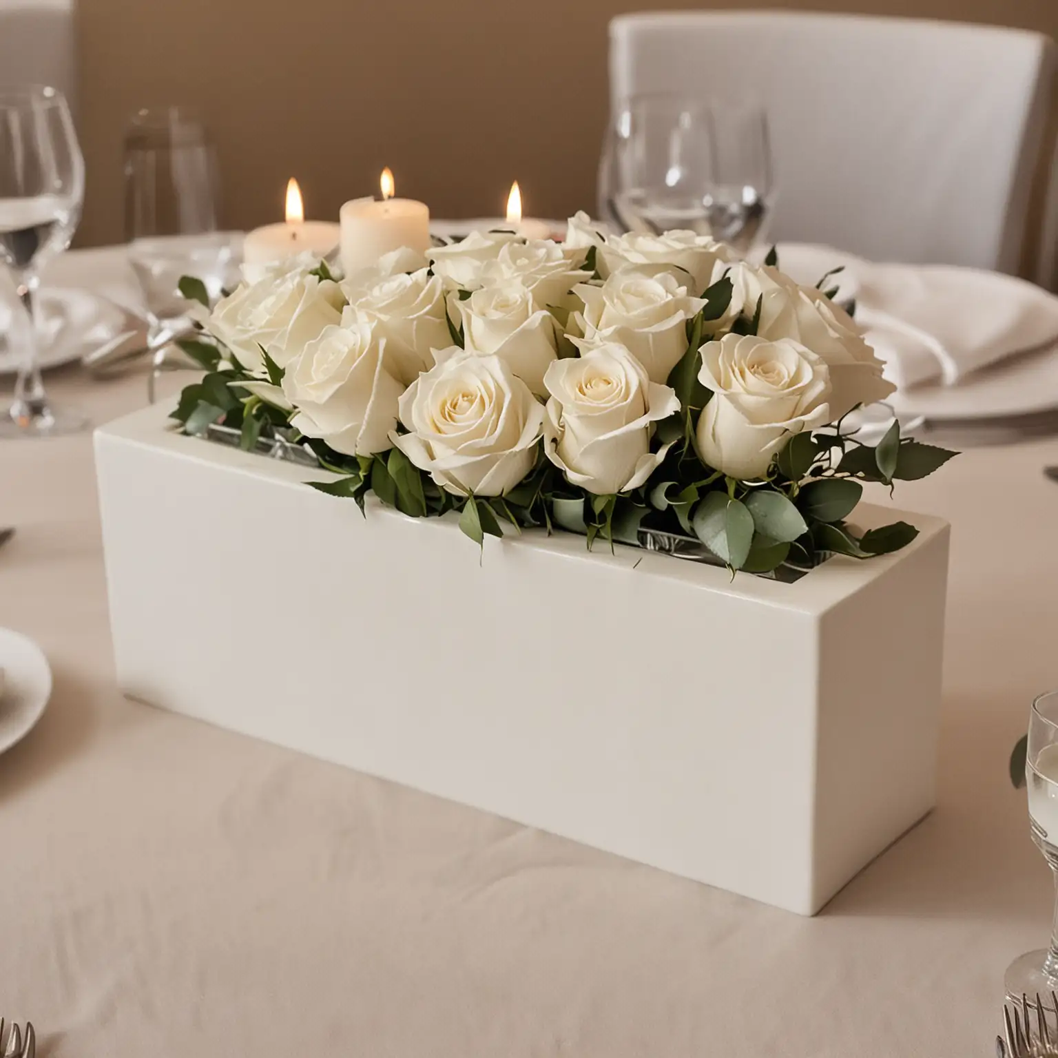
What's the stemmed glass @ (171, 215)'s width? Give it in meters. 0.060
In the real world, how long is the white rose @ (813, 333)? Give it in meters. 0.089
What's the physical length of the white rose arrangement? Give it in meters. 0.336
